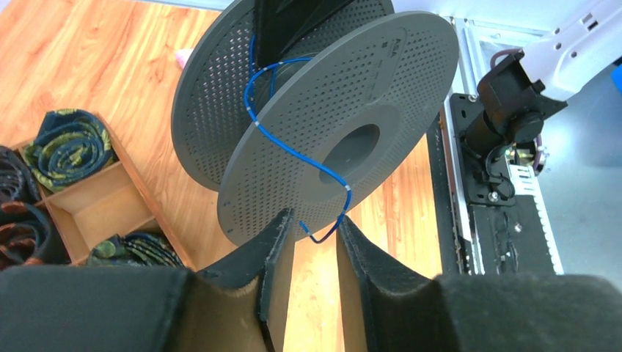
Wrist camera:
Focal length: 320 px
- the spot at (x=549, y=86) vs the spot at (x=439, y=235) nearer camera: The spot at (x=549, y=86).
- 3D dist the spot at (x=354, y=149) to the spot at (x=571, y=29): 27.1 cm.
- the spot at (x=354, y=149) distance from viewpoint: 23.9 cm.
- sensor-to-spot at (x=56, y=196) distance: 34.1 cm.
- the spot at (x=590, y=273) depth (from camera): 41.4 cm.
